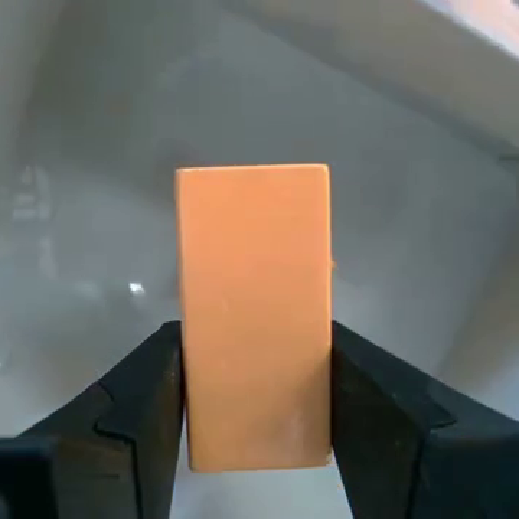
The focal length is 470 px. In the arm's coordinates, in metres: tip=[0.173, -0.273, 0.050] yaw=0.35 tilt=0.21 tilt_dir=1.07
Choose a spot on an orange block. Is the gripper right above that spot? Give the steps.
Orange block: at (255, 312)
Spot straight below the gripper: (253, 340)
Gap right in the image ≈ -0.005 m
Gap up in the image ≈ 0.012 m
Image right, in the arm's axes = (cos(yaw), sin(yaw)) = (cos(0.35), sin(0.35)) = (0.939, 0.343)
Image up, in the arm's axes = (-sin(yaw), cos(yaw)) = (-0.343, 0.939)
Move = gap right * image right + gap up * image up = -0.005 * (0.939, 0.343) + 0.012 * (-0.343, 0.939) = (-0.009, 0.010) m
Target = tip + move = (0.173, -0.273) + (-0.009, 0.010) = (0.164, -0.263) m
Distance to move = sqrt((-0.009)^2 + 0.010^2) = 0.013 m
Lined up (within 0.02 m)? 0.013 < 0.02, so yes
